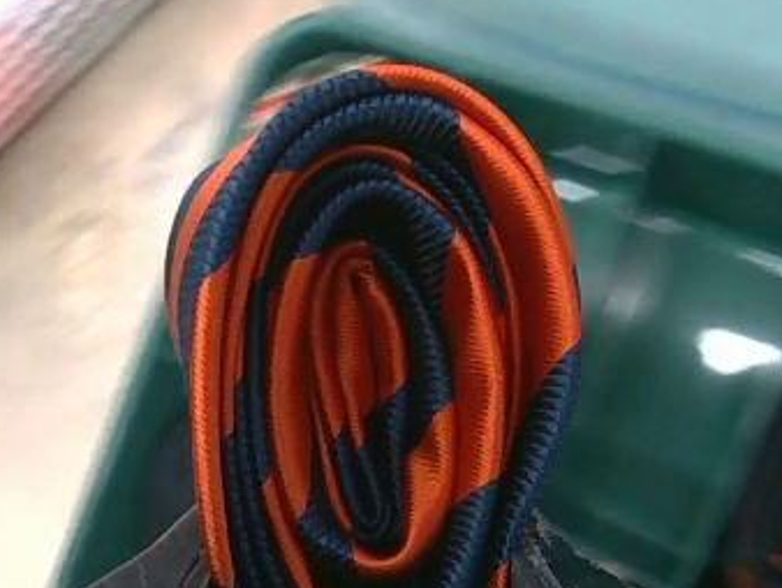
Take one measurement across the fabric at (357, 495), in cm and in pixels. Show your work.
Physical size ≈ 4.0 cm
Edge pixels: (197, 495), (535, 495)
Size in the image = 535 − 197 = 338 px
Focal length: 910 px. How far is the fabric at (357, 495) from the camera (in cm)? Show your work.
Depth = focal length × physical size / size in the image = 910 × 4.0 / 338 = 10.8 cm
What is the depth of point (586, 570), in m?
0.105
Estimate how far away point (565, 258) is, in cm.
10.9
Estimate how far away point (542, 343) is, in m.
0.109
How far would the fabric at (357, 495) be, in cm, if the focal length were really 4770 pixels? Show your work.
Depth = focal length × physical size / size in the image = 4770 × 4.0 / 338 = 56.4 cm
